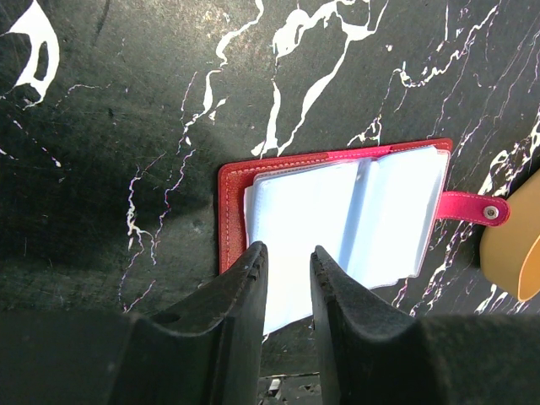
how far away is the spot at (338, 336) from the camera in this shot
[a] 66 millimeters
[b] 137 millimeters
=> a
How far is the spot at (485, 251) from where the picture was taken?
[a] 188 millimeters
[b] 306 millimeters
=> b
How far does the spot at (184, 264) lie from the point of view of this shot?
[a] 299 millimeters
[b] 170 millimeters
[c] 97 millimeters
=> b
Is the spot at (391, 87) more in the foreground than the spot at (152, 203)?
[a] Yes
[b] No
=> b
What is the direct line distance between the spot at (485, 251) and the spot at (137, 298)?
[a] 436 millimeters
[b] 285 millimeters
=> b
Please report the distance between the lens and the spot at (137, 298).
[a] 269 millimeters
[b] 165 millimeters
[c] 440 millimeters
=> b
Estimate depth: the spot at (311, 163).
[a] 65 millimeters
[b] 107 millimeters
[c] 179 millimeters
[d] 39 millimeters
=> c
